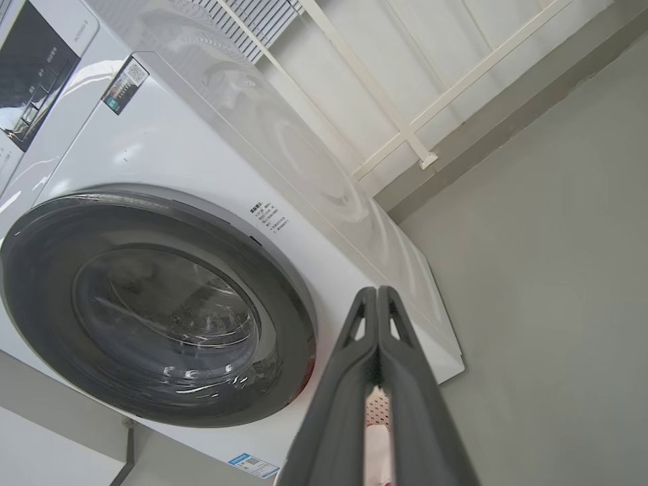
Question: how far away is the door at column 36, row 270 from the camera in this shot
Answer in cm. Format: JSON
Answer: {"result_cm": 50.3}

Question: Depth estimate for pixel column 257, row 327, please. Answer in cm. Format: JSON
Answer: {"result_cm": 54.3}

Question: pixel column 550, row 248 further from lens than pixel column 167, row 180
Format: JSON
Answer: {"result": true}

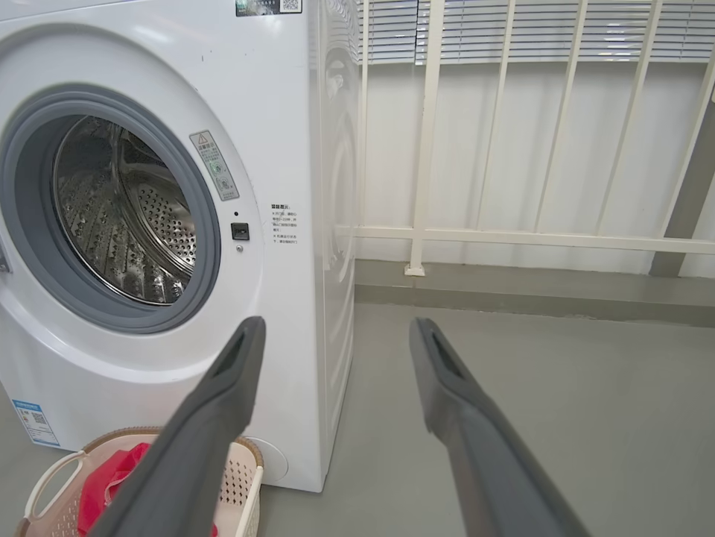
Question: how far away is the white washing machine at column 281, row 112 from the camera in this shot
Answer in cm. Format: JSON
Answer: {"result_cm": 37.0}

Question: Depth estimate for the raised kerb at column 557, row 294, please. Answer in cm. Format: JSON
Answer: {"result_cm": 123.5}

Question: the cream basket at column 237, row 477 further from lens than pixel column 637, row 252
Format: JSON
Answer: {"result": false}

